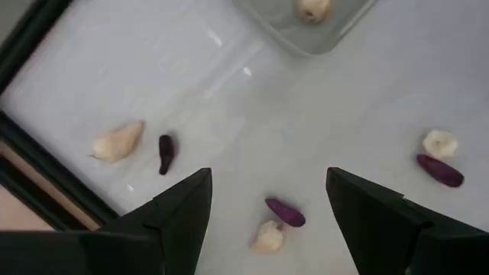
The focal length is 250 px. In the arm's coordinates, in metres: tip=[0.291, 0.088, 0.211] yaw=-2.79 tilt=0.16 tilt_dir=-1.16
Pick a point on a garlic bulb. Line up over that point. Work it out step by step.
Garlic bulb: pixel (270, 237)
Spot straight below the gripper: (256, 124)
Offset right in the image ≈ 0.019 m
Offset up in the image ≈ -0.145 m
Image right, in the arm's axes = (cos(yaw), sin(yaw)) = (cos(-2.79), sin(-2.79)) = (-0.939, -0.344)
Image up, in the arm's axes = (-sin(yaw), cos(yaw)) = (0.344, -0.939)
Move = offset right * image right + offset up * image up = 0.019 * (-0.939, -0.344) + (-0.145) * (0.344, -0.939) = (-0.068, 0.130) m
Goal = tip + move = (0.291, 0.088) + (-0.068, 0.130) = (0.223, 0.218) m
Length of the move = sqrt((-0.068)^2 + 0.130^2) = 0.147 m
Lined up before the move (within 0.02 m)? 0.147 >= 0.02, so no
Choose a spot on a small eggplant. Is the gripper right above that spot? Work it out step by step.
Small eggplant: pixel (437, 168)
Spot straight below the gripper: (256, 124)
Offset right in the image ≈ 0.223 m
Offset up in the image ≈ -0.052 m
Image right, in the arm's axes = (cos(yaw), sin(yaw)) = (cos(-2.79), sin(-2.79)) = (-0.939, -0.344)
Image up, in the arm's axes = (-sin(yaw), cos(yaw)) = (0.344, -0.939)
Move = offset right * image right + offset up * image up = 0.223 * (-0.939, -0.344) + (-0.052) * (0.344, -0.939) = (-0.227, -0.028) m
Goal = tip + move = (0.291, 0.088) + (-0.227, -0.028) = (0.064, 0.060) m
Length of the move = sqrt((-0.227)^2 + (-0.028)^2) = 0.229 m
Lined up (within 0.02 m)? 0.229 >= 0.02, so no
